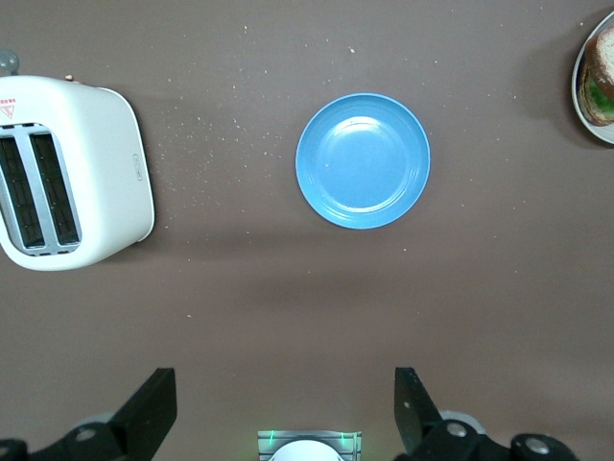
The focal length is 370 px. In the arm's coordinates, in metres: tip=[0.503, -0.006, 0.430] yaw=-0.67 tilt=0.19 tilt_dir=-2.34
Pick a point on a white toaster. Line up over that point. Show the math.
White toaster: at (78, 201)
Spot straight below the gripper: (307, 202)
Offset right in the image ≈ -0.257 m
Offset up in the image ≈ 0.033 m
Image right, in the arm's axes = (cos(yaw), sin(yaw)) = (cos(-0.67), sin(-0.67)) = (0.784, -0.621)
Image up, in the arm's axes = (-sin(yaw), cos(yaw)) = (0.621, 0.784)
Move = offset right × image right + offset up × image up = -0.257 × (0.784, -0.621) + 0.033 × (0.621, 0.784) = (-0.181, 0.185) m
New position = tip + move = (0.503, -0.006) + (-0.181, 0.185) = (0.322, 0.179) m
Distance to move = √((-0.181)² + 0.185²) = 0.259 m
Lined up to begin with (within 0.02 m)? 0.259 ≥ 0.02, so no
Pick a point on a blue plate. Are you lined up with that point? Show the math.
Blue plate: at (363, 153)
Spot straight below the gripper: (307, 202)
Offset right in the image ≈ 0.084 m
Offset up in the image ≈ 0.070 m
Image right, in the arm's axes = (cos(yaw), sin(yaw)) = (cos(-0.67), sin(-0.67)) = (0.784, -0.621)
Image up, in the arm's axes = (-sin(yaw), cos(yaw)) = (0.621, 0.784)
Move = offset right × image right + offset up × image up = 0.084 × (0.784, -0.621) + 0.070 × (0.621, 0.784) = (0.109, 0.003) m
New position = tip + move = (0.503, -0.006) + (0.109, 0.003) = (0.612, -0.003) m
Distance to move = √(0.109² + 0.003²) = 0.109 m
Lined up (within 0.02 m)? 0.109 ≥ 0.02, so no
